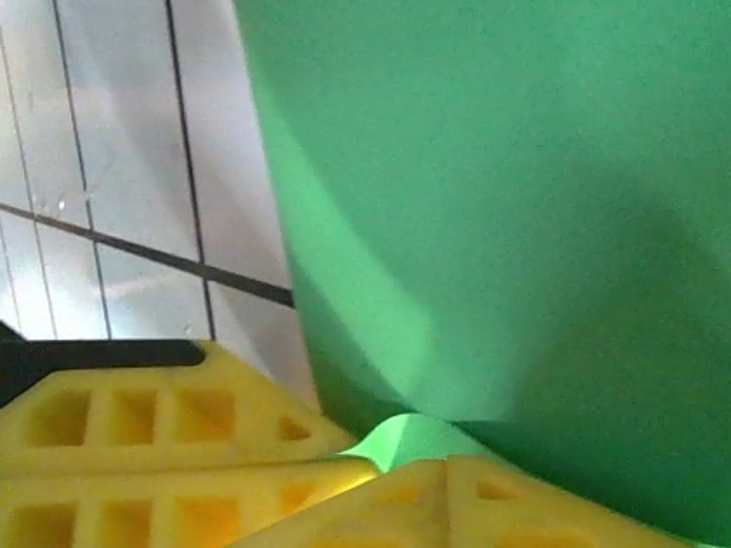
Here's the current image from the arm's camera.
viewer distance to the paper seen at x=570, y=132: 7.8 cm
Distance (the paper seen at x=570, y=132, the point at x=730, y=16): 2.2 cm
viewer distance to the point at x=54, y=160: 28.5 cm
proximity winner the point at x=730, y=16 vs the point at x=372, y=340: the point at x=730, y=16
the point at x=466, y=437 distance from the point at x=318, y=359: 4.2 cm
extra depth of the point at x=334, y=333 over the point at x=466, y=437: 2.6 cm
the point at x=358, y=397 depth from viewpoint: 13.0 cm
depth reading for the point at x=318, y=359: 13.9 cm
